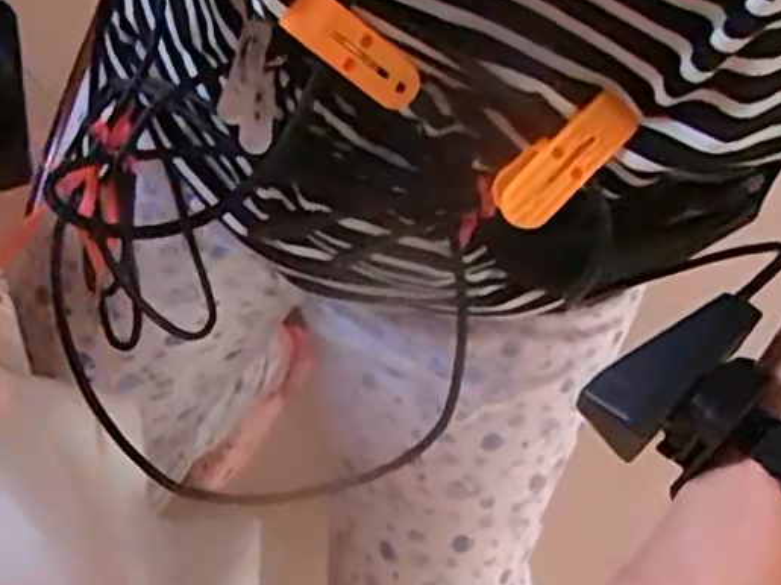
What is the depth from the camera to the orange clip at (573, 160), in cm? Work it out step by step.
Edges: (501, 217), (627, 103)
True span across the view ≈ 6.1 cm
Span in the image = sqrt((627 - 501)^2 + (217 - 103)^2) = 170 px
Focal length ≈ 900 px
Distance = focal length * true span / span in the image = 900 * 6.1 / 170 = 32.3 cm
